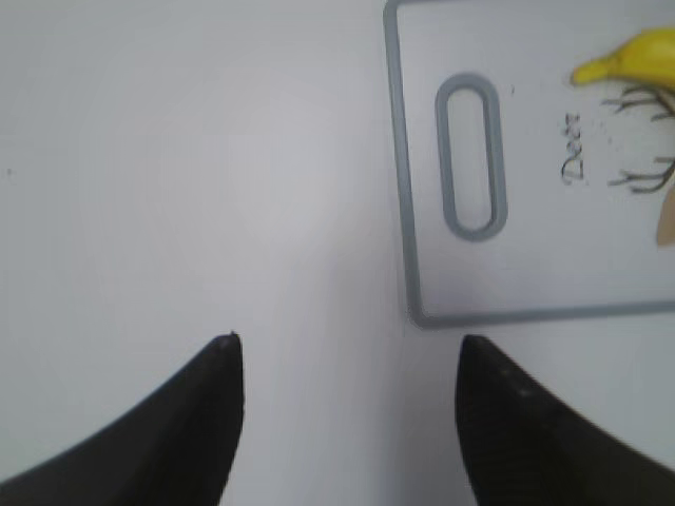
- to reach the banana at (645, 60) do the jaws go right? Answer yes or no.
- Yes.
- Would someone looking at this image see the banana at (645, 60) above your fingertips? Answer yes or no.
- Yes.
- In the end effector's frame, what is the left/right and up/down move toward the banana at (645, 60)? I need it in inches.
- 6.9 inches to the right, 2.5 inches up.
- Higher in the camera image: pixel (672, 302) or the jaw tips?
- Pixel (672, 302).
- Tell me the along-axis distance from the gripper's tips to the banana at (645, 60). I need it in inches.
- 8.8 inches.
